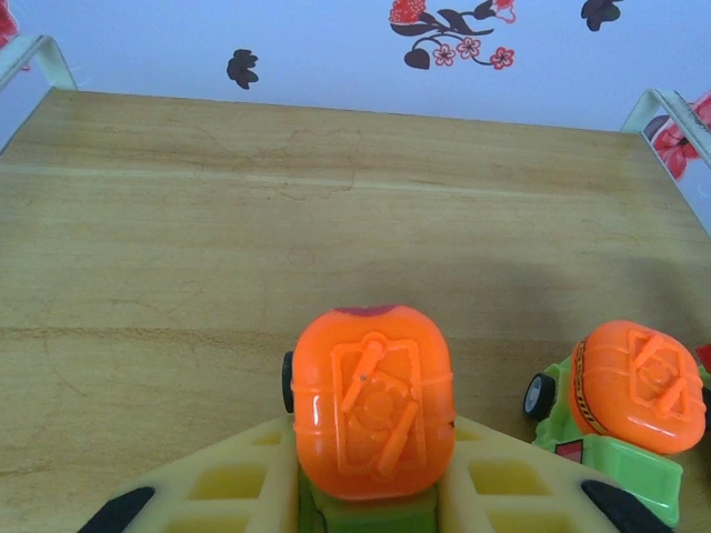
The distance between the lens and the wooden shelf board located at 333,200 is 6.7 inches.
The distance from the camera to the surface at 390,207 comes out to 6.8 inches.
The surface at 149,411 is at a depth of 4.6 inches.
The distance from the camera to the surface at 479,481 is 2.7 inches.
